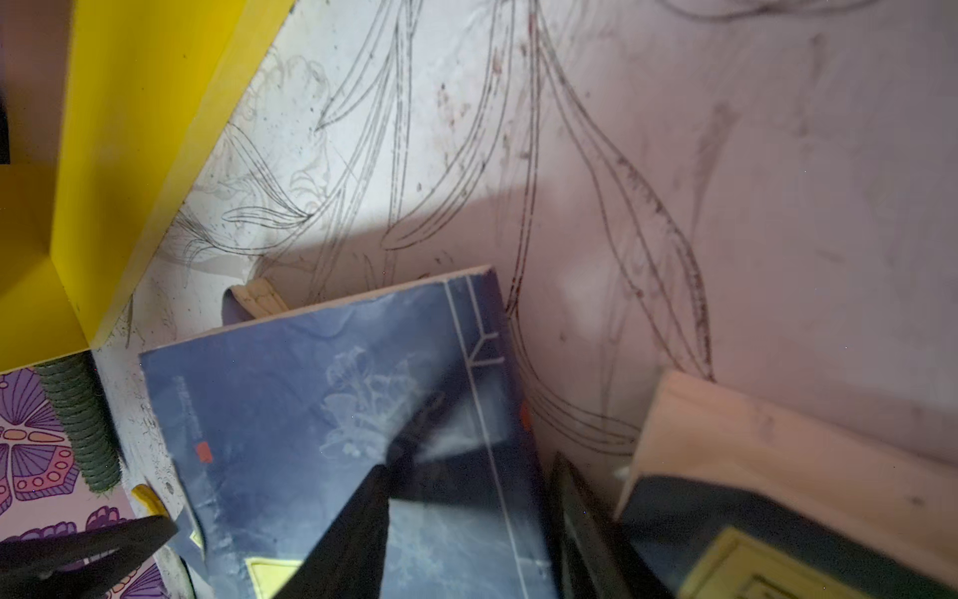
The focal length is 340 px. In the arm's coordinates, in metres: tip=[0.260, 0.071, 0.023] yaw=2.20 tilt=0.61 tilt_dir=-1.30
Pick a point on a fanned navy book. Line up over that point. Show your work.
Fanned navy book: at (297, 398)
Going straight down, the gripper lands at: (466, 484)
Error right in the picture ≈ -0.050 m
Error up in the picture ≈ 0.018 m
Picture right, in the arm's axes = (cos(yaw), sin(yaw)) = (cos(2.20), sin(2.20)) = (-0.589, 0.808)
Picture up, in the arm's axes = (-sin(yaw), cos(yaw)) = (-0.808, -0.589)
Move = error right × picture right + error up × picture up = -0.050 × (-0.589, 0.808) + 0.018 × (-0.808, -0.589) = (0.015, -0.051) m
New position = tip + move = (0.260, 0.071) + (0.015, -0.051) = (0.275, 0.020) m
Length of the move = √(0.015² + (-0.051)²) = 0.053 m
Already lined up (within 0.02 m)? 0.053 ≥ 0.02, so no
